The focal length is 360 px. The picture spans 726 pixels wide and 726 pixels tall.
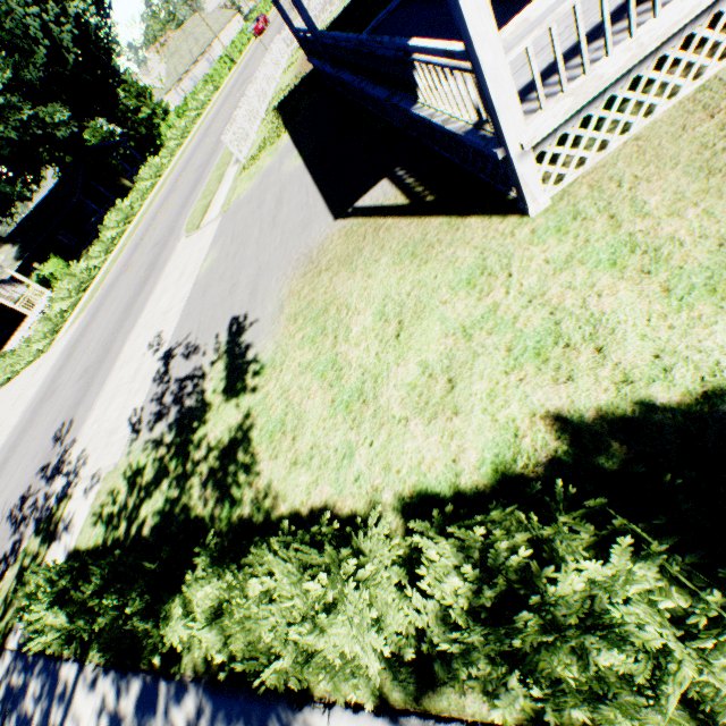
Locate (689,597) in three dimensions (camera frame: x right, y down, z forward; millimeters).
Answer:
(1806, 1297, 2010)

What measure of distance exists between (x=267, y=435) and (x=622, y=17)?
7181 mm

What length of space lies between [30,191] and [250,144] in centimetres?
5301

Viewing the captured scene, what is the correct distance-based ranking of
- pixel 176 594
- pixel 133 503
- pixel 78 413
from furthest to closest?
pixel 78 413, pixel 133 503, pixel 176 594

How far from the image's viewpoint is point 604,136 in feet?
14.8

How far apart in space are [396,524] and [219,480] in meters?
3.43

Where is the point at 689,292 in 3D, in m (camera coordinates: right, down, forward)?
(2.97, -0.65, 3.31)

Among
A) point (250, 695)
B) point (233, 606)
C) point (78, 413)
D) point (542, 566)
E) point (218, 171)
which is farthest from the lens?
point (218, 171)

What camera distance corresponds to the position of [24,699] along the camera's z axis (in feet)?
19.2

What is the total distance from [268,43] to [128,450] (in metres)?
47.6

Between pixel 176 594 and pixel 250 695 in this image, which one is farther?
pixel 176 594

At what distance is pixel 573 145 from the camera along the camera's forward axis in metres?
5.08

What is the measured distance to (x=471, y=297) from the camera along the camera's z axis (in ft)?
15.7

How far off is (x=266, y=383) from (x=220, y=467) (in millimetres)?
1589

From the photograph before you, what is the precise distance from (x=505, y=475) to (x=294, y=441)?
305 cm

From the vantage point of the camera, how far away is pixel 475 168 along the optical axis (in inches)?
242

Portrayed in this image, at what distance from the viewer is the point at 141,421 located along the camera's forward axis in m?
8.89

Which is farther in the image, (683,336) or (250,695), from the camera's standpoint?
(250,695)

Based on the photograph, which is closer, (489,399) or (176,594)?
(489,399)

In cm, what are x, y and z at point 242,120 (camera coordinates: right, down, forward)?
(-574, -1151, 1725)

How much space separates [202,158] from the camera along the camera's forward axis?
81.8 ft

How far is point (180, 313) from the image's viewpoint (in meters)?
11.2

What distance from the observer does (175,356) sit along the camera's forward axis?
31.9 ft
